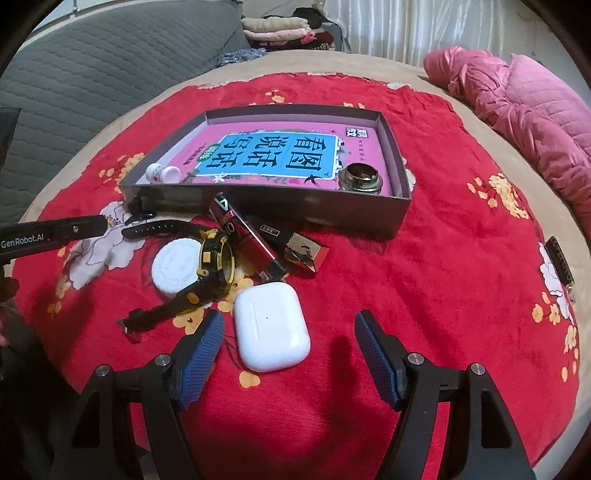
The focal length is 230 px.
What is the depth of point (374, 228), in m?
0.178
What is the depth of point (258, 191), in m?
0.172
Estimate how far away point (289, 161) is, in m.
0.243
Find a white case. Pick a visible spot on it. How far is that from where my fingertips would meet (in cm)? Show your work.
Where the fingertips would meet: at (293, 316), depth ~ 12.9 cm
White case: at (272, 331), depth ~ 12.9 cm
Forward = object depth - fingertip depth = 12.9 - 12.9 = 0.0 cm
Right of the fingertips ~ -1.2 cm
Down from the fingertips ~ 0.9 cm
Distance = sqrt(forward**2 + right**2 + down**2) = sqrt(0.0**2 + (-1.2)**2 + 0.9**2) = 1.5 cm
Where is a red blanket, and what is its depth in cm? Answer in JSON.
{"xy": [464, 285], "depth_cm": 14.2}
